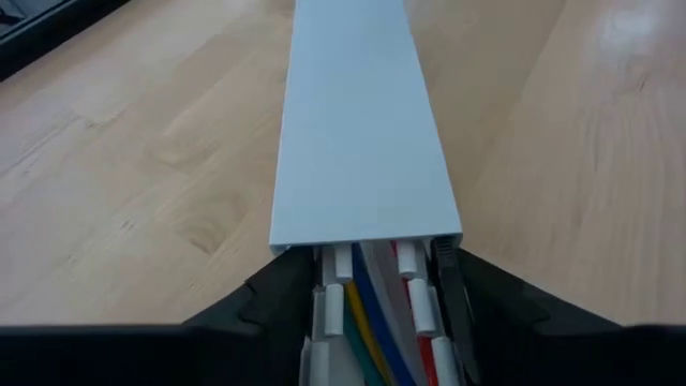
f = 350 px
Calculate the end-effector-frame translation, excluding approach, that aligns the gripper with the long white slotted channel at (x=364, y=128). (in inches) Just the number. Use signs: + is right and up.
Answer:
(-0.1, 1.4)
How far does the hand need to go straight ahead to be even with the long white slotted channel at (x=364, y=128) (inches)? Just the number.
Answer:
1.0
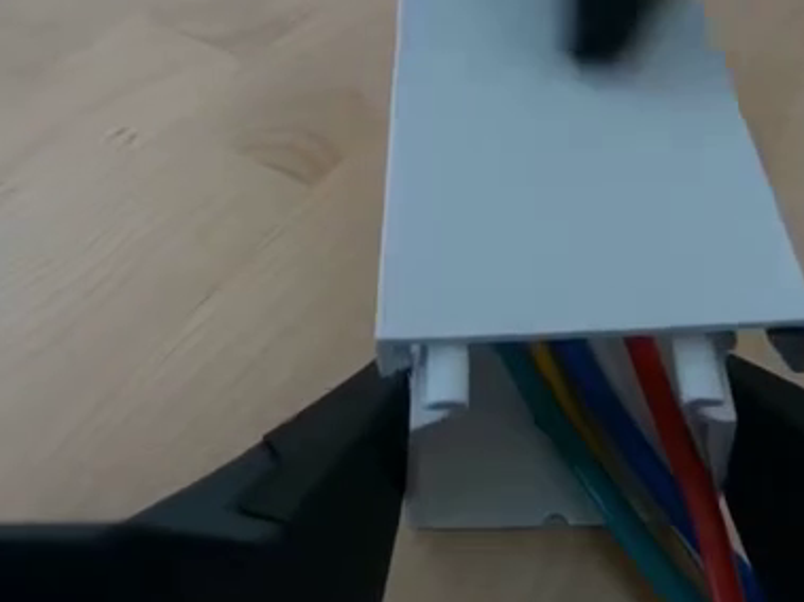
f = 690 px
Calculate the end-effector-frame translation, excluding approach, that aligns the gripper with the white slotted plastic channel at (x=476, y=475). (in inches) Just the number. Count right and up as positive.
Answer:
(-0.6, -0.6)
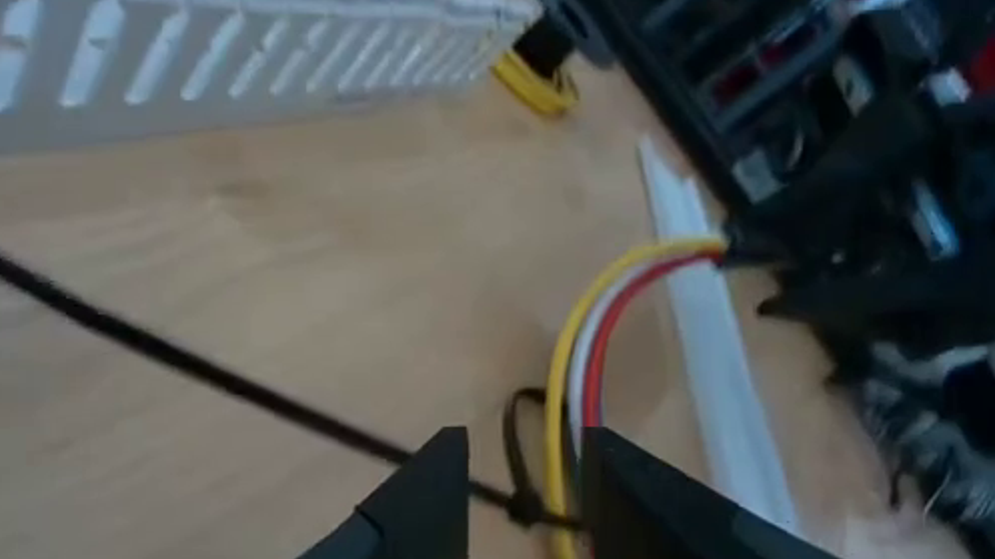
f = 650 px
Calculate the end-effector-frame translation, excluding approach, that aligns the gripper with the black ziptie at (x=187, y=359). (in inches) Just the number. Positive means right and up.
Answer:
(-2.4, 0.5)
